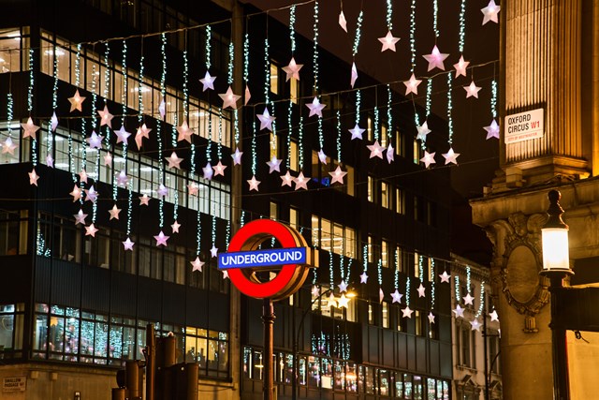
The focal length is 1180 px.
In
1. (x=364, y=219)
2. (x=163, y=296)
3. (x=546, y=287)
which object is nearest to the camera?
(x=546, y=287)

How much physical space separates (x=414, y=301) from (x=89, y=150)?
31843 mm

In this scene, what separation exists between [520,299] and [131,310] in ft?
101

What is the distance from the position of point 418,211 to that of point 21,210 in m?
36.9

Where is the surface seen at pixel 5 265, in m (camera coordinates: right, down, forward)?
(-11.46, 2.55, 46.03)

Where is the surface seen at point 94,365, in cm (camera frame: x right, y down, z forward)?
(-830, 669, 4775)

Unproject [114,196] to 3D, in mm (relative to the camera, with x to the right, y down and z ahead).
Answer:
(-7780, -158, 49750)

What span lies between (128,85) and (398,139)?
28.0m

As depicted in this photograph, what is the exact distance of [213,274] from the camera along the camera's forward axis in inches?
2249

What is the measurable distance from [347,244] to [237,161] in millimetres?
29007

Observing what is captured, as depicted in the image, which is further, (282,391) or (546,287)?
(282,391)

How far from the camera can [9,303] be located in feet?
150

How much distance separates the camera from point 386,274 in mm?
72125

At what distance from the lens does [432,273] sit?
7781cm

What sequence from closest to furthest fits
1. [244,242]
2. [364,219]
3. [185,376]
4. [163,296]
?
[185,376], [244,242], [163,296], [364,219]

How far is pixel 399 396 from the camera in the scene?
73.0 meters

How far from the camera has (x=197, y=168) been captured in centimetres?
5616

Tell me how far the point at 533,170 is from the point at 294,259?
7.04 meters

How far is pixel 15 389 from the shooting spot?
147ft

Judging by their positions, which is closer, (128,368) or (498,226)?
(128,368)

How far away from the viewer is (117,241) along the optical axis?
5016 centimetres

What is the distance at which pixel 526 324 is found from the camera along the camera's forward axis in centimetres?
2167

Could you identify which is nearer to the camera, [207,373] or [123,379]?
[123,379]
